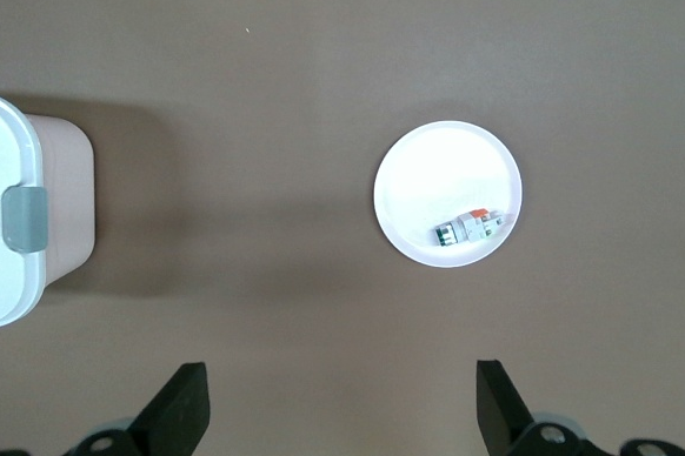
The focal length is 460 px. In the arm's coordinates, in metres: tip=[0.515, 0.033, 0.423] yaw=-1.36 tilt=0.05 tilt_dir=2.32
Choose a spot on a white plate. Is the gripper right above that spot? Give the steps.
White plate: at (449, 168)
Spot straight below the gripper: (373, 204)
Error right in the image ≈ 0.096 m
Error up in the image ≈ 0.044 m
Image right, in the arm's axes = (cos(yaw), sin(yaw)) = (cos(-1.36), sin(-1.36)) = (0.209, -0.978)
Image up, in the arm's axes = (-sin(yaw), cos(yaw)) = (0.978, 0.209)
Move = error right × image right + error up × image up = 0.096 × (0.209, -0.978) + 0.044 × (0.978, 0.209) = (0.063, -0.085) m
Target = tip + move = (0.515, 0.033) + (0.063, -0.085) = (0.578, -0.052) m
Length of the move = √(0.063² + (-0.085)²) = 0.106 m
Lined up (within 0.02 m)? 0.106 ≥ 0.02, so no
